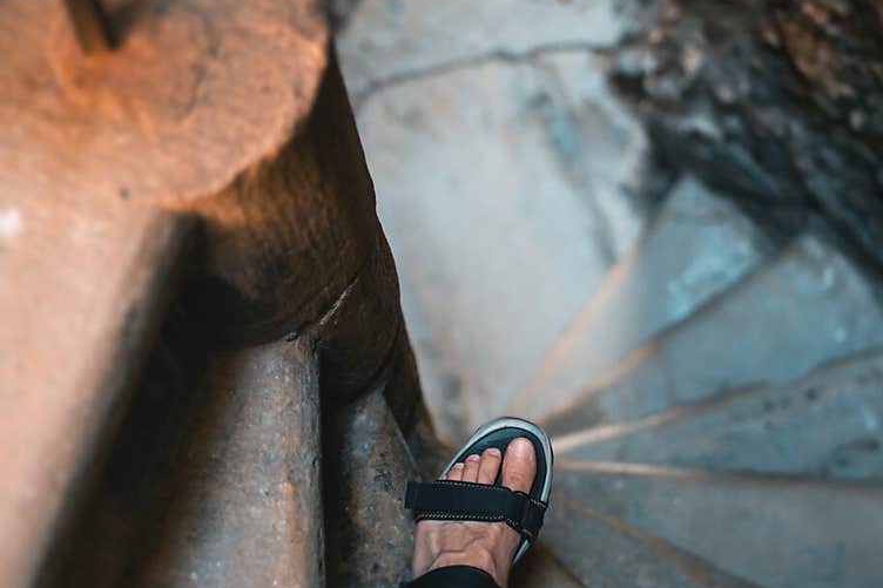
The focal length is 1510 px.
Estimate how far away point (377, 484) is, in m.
1.275
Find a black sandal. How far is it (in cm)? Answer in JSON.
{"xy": [473, 512], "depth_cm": 124.8}
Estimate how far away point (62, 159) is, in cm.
99.7
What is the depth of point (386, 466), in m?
1.278
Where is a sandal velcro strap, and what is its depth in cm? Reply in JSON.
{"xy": [476, 505], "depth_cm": 125.1}
